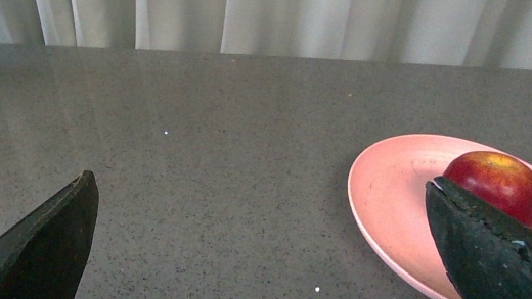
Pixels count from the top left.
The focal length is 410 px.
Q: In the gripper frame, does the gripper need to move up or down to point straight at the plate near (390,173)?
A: down
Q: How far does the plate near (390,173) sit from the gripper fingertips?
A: approx 400 mm
